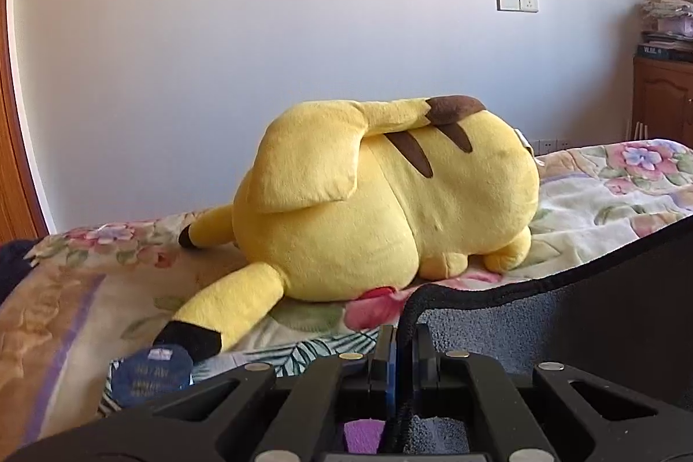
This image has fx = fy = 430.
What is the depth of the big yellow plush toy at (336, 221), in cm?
48.6
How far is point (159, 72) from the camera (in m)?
1.203
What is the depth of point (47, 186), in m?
1.229
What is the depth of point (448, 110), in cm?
50.3
